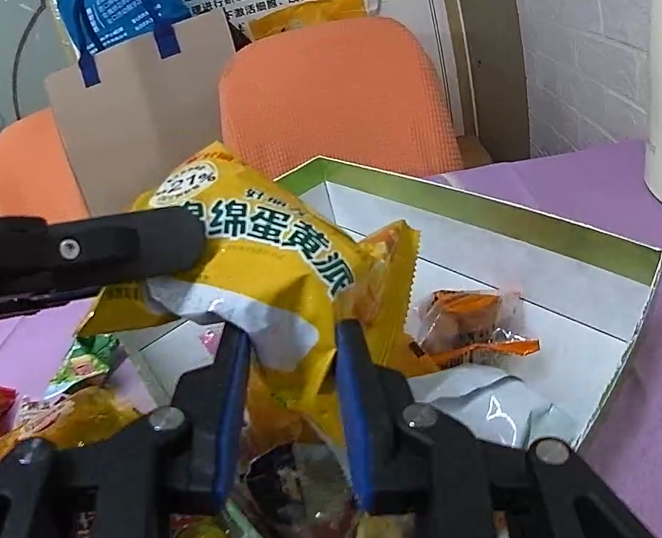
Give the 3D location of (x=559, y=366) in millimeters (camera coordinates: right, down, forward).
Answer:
(129, 57, 224)

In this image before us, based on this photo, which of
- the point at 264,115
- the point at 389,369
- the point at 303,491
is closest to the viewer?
the point at 389,369

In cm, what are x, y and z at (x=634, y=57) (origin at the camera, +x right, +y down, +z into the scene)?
(41.2, -26.0, 43.6)

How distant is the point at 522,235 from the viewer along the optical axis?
0.243 m

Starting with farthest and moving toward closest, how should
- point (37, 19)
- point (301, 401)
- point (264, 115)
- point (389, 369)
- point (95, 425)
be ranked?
point (37, 19) → point (264, 115) → point (95, 425) → point (301, 401) → point (389, 369)

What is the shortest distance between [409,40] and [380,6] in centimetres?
32.9

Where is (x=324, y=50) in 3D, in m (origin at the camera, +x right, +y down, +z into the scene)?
(-0.006, -0.337, 0.630)

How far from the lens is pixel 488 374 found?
0.166 metres

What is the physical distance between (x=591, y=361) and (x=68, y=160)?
0.959 metres

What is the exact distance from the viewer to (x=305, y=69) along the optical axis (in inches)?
25.19

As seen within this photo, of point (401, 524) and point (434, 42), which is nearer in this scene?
point (401, 524)

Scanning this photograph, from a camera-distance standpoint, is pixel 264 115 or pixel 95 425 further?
pixel 264 115

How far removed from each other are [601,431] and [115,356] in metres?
0.321

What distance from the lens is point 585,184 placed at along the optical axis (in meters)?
0.361

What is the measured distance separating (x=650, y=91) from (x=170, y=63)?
0.754 metres

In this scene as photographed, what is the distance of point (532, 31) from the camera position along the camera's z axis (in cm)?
77.1

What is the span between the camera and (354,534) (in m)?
0.148

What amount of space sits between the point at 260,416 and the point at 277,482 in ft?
0.114

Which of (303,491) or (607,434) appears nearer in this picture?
(303,491)

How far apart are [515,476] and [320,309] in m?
0.066

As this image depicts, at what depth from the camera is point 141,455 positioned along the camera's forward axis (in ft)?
0.225

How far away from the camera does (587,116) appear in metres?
0.640

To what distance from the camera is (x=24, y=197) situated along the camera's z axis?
90.5 centimetres
